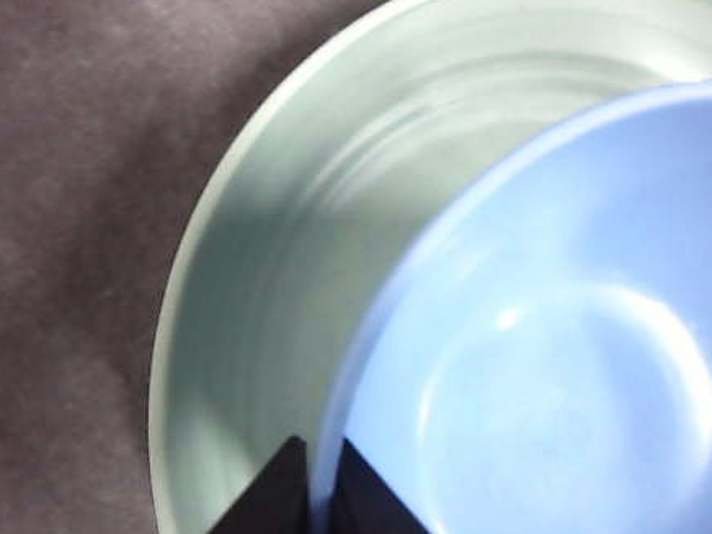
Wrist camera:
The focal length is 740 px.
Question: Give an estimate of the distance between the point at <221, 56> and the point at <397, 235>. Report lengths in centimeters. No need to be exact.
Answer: Estimated: 6 cm.

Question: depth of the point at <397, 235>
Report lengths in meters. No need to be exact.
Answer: Depth: 0.18 m.

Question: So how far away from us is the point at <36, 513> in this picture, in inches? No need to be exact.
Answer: 6 in.

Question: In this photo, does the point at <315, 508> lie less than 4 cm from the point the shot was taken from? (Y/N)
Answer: N

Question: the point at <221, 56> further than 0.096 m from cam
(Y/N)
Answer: Y

